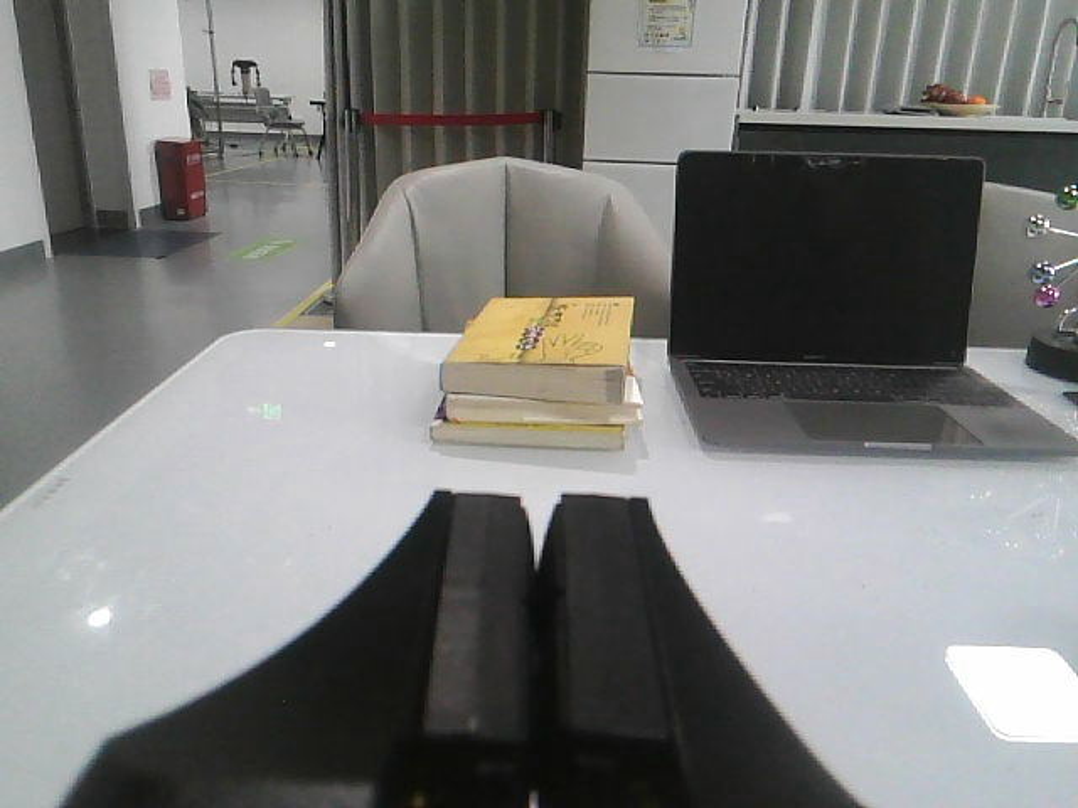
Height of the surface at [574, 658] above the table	0.216 m
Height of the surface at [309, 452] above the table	0.000 m
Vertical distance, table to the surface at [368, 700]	0.218 m
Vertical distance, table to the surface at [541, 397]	0.039 m
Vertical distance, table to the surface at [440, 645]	0.215 m
